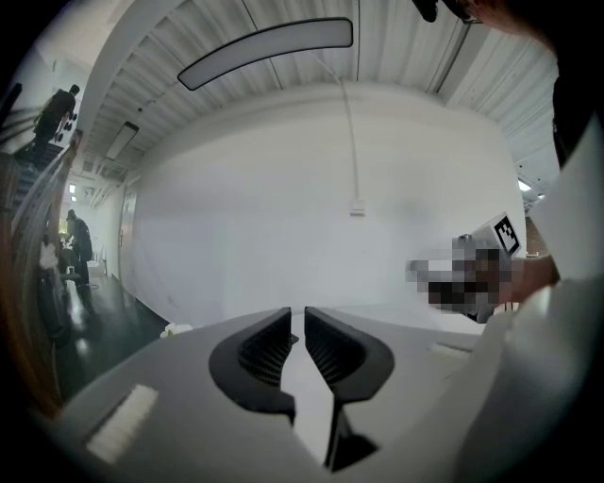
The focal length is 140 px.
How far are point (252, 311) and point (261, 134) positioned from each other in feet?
4.676

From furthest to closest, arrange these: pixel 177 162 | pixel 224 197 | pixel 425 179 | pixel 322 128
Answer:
pixel 177 162, pixel 224 197, pixel 322 128, pixel 425 179

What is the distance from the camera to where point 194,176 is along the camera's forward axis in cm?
116.0

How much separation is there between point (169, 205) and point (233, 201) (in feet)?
3.162

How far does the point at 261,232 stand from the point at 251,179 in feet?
1.396

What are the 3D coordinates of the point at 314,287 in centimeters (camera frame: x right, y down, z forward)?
(9.2, 30.1, 87.0)

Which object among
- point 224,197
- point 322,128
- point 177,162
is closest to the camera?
point 322,128

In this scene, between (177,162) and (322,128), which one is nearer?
(322,128)

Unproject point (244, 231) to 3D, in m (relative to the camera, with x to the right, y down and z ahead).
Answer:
(-0.402, -0.059, 0.996)

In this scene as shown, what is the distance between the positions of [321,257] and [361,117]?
3.667 feet

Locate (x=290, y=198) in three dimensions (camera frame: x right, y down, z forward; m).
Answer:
(-0.067, -0.278, 0.937)

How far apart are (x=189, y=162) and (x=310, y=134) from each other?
131.5 cm

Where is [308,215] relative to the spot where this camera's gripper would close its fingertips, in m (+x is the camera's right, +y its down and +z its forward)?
(0.043, -0.209, 0.795)

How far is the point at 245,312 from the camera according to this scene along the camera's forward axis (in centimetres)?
96.6

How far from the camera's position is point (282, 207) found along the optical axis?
0.945 metres

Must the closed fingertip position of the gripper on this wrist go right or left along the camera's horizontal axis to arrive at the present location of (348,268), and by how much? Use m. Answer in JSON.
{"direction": "right", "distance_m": 0.287}

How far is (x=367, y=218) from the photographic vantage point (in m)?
0.825

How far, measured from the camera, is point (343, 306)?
2.660 feet

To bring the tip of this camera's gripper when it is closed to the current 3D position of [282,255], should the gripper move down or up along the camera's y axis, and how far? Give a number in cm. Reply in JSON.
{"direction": "down", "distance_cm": 4.9}

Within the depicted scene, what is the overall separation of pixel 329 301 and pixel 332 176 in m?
0.807

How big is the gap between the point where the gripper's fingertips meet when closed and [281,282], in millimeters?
850

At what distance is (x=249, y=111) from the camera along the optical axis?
1.070 m

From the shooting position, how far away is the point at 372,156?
833mm

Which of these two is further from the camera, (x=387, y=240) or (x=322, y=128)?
(x=322, y=128)

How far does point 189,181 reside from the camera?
3.855 feet

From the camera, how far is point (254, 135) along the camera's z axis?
1.035 meters

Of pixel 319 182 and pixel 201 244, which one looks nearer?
pixel 319 182
